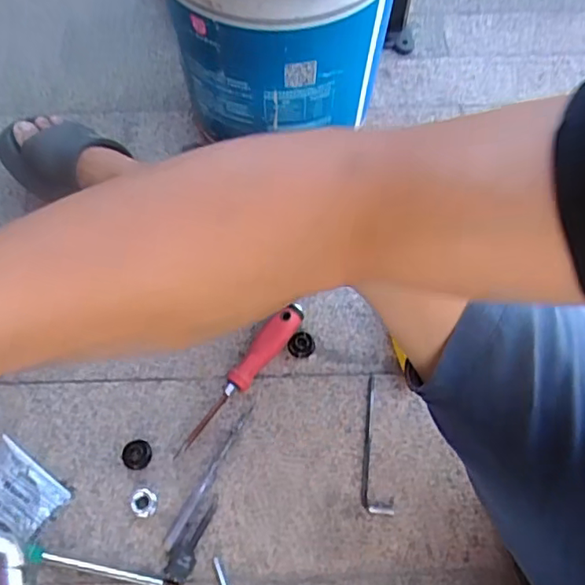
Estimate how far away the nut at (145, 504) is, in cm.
57.6
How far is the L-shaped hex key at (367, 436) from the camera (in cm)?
61.6
